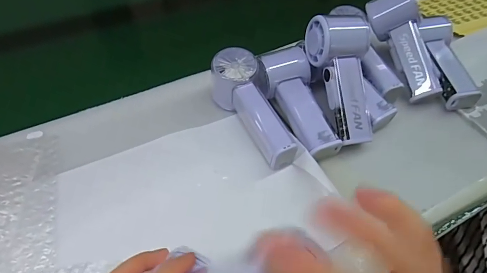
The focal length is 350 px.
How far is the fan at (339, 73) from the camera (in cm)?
40.9
